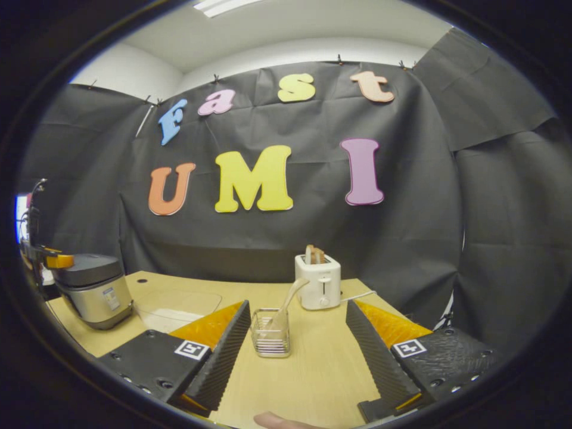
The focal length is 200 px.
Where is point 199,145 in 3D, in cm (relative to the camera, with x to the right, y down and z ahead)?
(-46.9, -43.8, 94.7)

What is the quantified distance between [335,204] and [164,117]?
136.9 centimetres

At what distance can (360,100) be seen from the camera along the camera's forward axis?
0.758 meters

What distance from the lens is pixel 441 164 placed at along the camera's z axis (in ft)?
2.078

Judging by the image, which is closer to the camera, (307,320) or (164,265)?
(307,320)

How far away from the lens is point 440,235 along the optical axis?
0.623 meters

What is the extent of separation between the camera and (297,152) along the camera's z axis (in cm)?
80.7

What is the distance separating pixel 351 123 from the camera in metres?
0.766

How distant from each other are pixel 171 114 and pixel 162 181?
0.615 metres

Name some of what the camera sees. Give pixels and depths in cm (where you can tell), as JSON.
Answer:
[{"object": "wire chopstick holder", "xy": [270, 335]}, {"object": "white toaster", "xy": [319, 281], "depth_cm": 52.7}, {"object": "cooker", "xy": [93, 291]}, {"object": "wooden spoon", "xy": [292, 293], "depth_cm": 39.3}]

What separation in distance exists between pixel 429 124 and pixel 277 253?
0.990m

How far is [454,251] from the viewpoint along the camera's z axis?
0.589 m

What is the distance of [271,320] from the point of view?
0.341 metres

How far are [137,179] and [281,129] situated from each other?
0.939 m

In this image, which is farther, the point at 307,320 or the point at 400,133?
the point at 400,133

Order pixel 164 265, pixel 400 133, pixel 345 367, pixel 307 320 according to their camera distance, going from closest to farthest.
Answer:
pixel 345 367, pixel 307 320, pixel 400 133, pixel 164 265

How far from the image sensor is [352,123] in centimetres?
76.4

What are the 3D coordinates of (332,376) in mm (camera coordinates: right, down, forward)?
(80, 321, 221)
